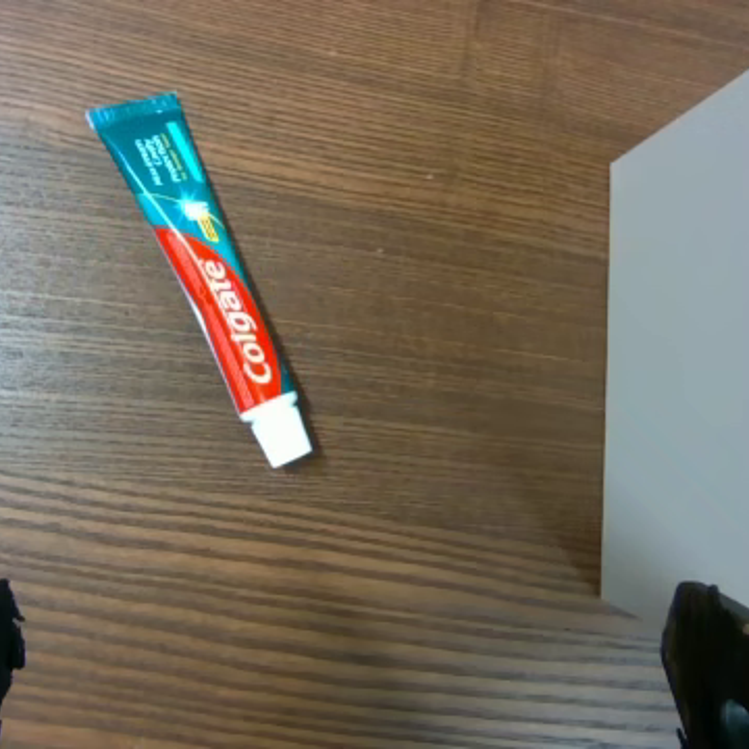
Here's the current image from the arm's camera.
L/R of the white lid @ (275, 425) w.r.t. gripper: Left
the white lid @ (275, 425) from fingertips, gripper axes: Left 2.4 cm, down 4.8 cm and forward 13.5 cm
